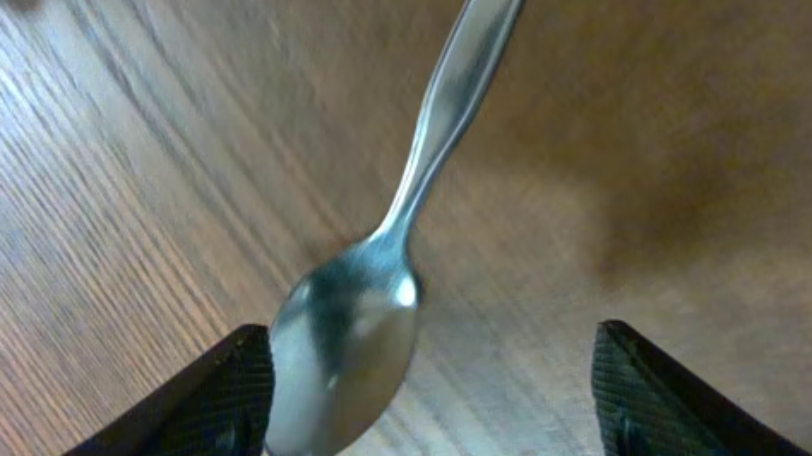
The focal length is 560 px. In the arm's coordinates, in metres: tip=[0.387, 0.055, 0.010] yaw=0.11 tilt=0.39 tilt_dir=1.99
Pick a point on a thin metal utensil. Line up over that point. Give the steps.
Thin metal utensil: pixel (345, 319)
Spot straight below the gripper: (444, 312)
Error right in the image ≈ -0.020 m
Error up in the image ≈ -0.002 m
Image right, in the arm's axes = (cos(yaw), sin(yaw)) = (cos(0.11), sin(0.11)) = (0.994, 0.110)
Image up, in the arm's axes = (-sin(yaw), cos(yaw)) = (-0.110, 0.994)
Move = error right × image right + error up × image up = -0.020 × (0.994, 0.110) + (-0.002) × (-0.110, 0.994) = (-0.020, -0.004) m
Goal = tip + move = (0.387, 0.055) + (-0.020, -0.004) = (0.367, 0.051) m
Length of the move = √((-0.020)² + (-0.004)²) = 0.02040 m
Lined up to begin with (within 0.02 m)? 0.02040 ≥ 0.02, so no
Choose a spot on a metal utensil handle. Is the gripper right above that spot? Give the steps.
Metal utensil handle: pixel (456, 88)
Spot straight below the gripper: (444, 312)
Error right in the image ≈ 0.002 m
Error up in the image ≈ 0.046 m
Image right, in the arm's axes = (cos(yaw), sin(yaw)) = (cos(0.11), sin(0.11)) = (0.994, 0.110)
Image up, in the arm's axes = (-sin(yaw), cos(yaw)) = (-0.110, 0.994)
Move = error right × image right + error up × image up = 0.002 × (0.994, 0.110) + 0.046 × (-0.110, 0.994) = (-0.003, 0.046) m
Goal = tip + move = (0.387, 0.055) + (-0.003, 0.046) = (0.384, 0.101) m
Length of the move = √((-0.003)² + 0.046²) = 0.046 m
Lined up (within 0.02 m)? 0.046 ≥ 0.02, so no
